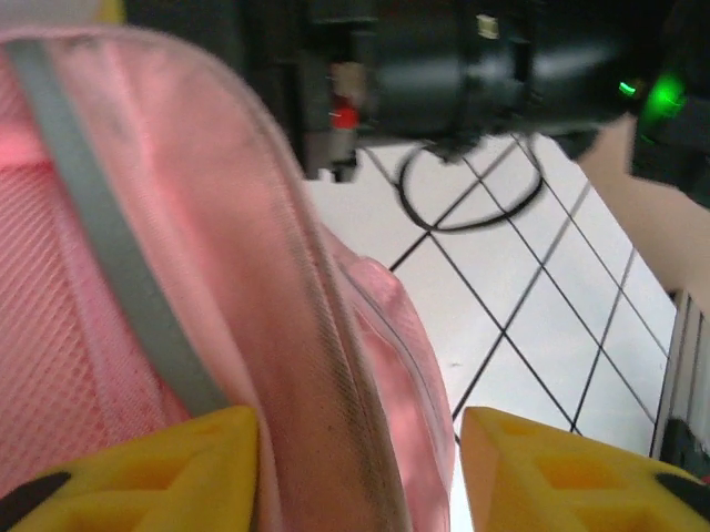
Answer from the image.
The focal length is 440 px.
Estimate the camera's range to the spot at (419,191). Roughly is fine.
347 millimeters
Between the spot at (486,315) and the spot at (355,167), what's the distance? Roughly is fine.
203 millimeters
How far does the camera sit from the spot at (486,315)? Roughly is fine.
342 millimeters
distance from camera to the spot at (545,289)? Roughly is fine.
399 millimeters
